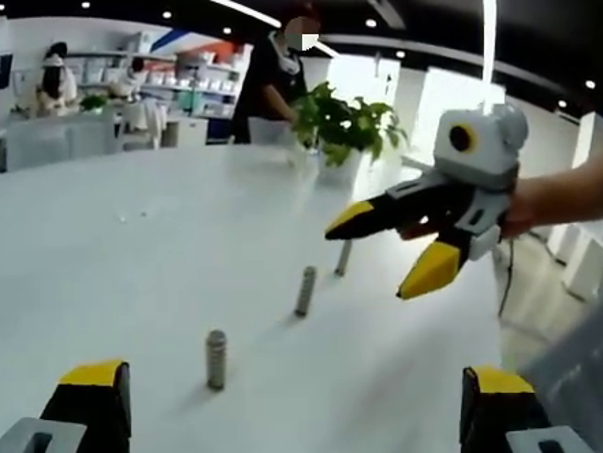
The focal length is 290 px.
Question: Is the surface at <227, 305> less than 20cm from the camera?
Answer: Nope

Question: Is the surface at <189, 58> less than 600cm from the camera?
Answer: Yep

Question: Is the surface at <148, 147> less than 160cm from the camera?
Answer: Nope

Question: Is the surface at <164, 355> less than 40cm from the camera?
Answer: Yep

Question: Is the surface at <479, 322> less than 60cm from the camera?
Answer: Yep

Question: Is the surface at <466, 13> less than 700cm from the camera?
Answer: Yep

